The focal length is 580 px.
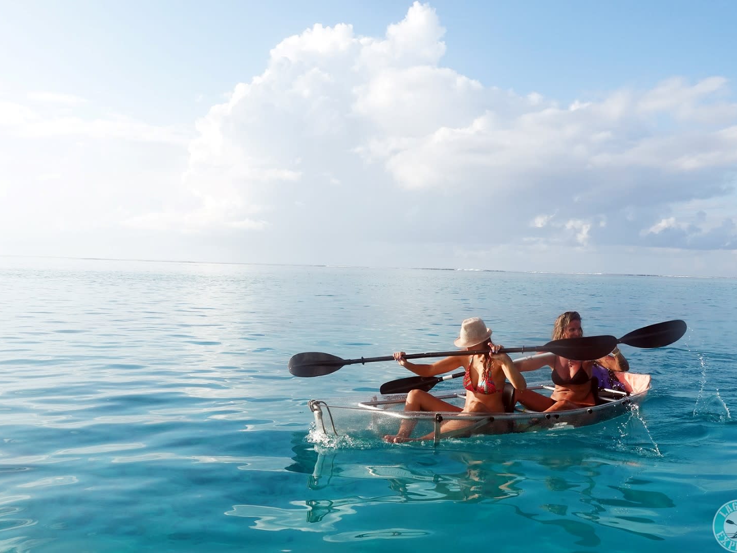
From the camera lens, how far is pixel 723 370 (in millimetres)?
13278

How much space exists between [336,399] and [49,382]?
5.76 m

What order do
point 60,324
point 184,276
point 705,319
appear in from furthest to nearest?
point 184,276 → point 705,319 → point 60,324

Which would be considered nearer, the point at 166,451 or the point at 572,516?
the point at 572,516

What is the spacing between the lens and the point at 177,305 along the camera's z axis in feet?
91.3

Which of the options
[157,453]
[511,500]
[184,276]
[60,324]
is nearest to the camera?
[511,500]

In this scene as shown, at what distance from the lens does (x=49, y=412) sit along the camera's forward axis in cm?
831

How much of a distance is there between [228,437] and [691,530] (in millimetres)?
5125

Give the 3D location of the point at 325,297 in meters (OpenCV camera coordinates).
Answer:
(-2.60, 1.30, 35.22)

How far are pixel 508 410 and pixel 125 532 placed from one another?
4.79 meters

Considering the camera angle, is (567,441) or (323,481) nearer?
(323,481)

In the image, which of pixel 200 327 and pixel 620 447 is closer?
pixel 620 447

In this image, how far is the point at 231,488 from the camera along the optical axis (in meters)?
5.72

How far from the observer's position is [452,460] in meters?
6.69

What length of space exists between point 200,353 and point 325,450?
8.06 meters

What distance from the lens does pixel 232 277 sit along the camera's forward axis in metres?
74.5

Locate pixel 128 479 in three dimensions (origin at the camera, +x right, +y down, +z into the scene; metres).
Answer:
(-2.45, 2.07, 5.86)

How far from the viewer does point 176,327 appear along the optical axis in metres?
19.1

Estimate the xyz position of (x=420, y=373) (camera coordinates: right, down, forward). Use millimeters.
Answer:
(739, 1376, 8267)

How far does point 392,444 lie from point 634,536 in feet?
9.50

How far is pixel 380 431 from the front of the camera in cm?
710

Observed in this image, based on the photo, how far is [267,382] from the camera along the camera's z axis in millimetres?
11049

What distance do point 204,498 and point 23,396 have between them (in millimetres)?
5530
